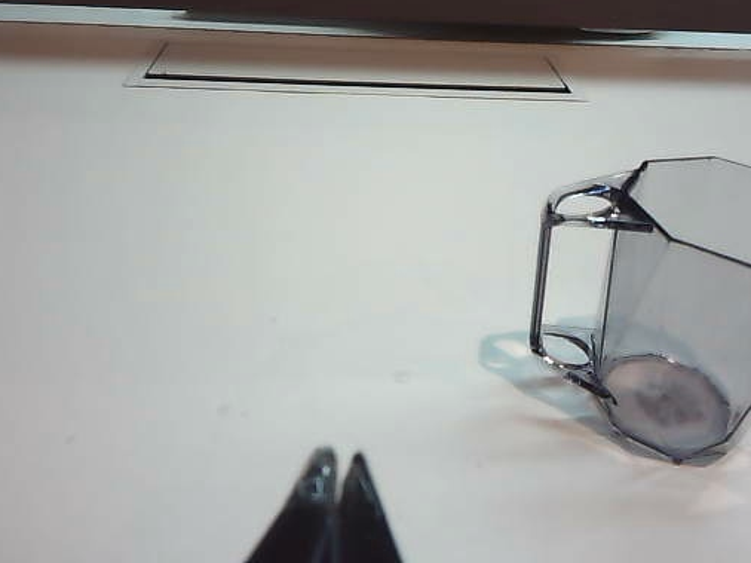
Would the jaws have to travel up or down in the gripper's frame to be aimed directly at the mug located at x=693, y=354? down
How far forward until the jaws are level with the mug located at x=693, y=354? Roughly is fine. about 12 cm
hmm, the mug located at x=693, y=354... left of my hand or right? right
